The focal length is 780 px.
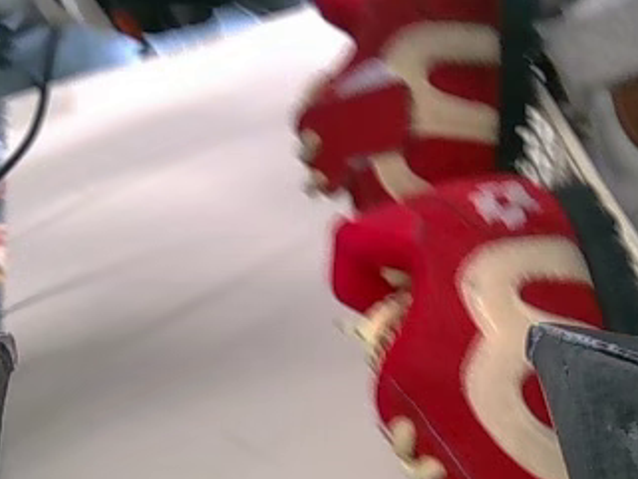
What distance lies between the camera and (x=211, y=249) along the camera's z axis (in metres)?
0.462

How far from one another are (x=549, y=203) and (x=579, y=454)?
0.388 feet

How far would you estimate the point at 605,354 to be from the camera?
0.090 metres

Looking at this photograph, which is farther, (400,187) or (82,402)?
(82,402)

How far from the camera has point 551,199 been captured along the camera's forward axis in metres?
0.207

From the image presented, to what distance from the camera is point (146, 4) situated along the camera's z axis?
1.190 ft

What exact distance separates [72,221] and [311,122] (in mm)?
293

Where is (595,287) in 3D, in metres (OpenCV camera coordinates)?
(0.066, 0.012, 0.196)

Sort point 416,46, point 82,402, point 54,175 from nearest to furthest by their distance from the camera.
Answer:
point 416,46, point 82,402, point 54,175

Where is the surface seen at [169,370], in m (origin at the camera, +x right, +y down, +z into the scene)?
(-0.077, 0.068, 0.392)

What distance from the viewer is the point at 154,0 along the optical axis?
1.185 feet

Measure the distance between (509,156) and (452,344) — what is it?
8.7 centimetres

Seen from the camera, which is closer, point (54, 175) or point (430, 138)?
point (430, 138)

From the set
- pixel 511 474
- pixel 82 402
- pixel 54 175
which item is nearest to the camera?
pixel 511 474

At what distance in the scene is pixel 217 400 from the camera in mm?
372

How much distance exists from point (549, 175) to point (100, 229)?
0.324 metres

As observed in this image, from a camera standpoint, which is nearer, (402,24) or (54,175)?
(402,24)

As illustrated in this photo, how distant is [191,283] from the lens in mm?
442

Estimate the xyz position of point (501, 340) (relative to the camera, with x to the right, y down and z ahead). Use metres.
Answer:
(0.042, 0.024, 0.186)

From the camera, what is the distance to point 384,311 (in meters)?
0.210

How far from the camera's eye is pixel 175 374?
1.275 ft

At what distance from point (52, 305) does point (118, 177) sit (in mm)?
124
